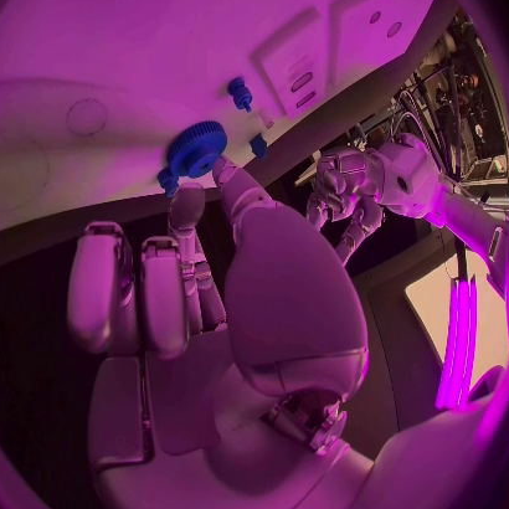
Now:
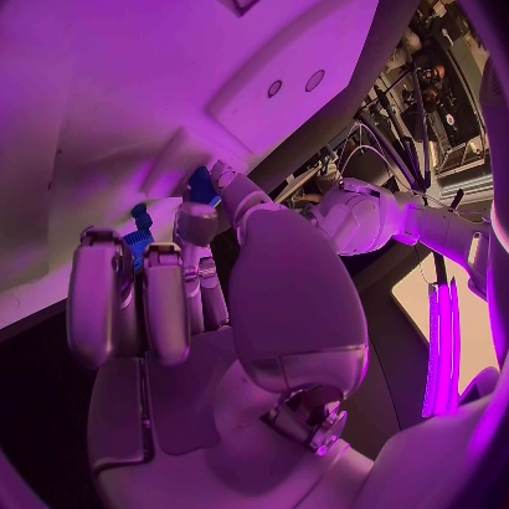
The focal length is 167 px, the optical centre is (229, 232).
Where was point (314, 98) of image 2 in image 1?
[385, 48]
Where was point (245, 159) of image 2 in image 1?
[324, 84]
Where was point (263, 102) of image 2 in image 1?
[364, 25]
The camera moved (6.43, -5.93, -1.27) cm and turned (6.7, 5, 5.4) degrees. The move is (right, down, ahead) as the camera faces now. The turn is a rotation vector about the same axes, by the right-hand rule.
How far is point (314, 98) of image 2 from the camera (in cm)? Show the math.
Match in image 1: (385, 48)
Lens distortion: too large to triangulate
Depth by eye ≈ 14.2 cm
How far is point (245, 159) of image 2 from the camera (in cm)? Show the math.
Match in image 1: (324, 84)
Lens distortion: too large to triangulate
Depth by eye ≈ 17.9 cm
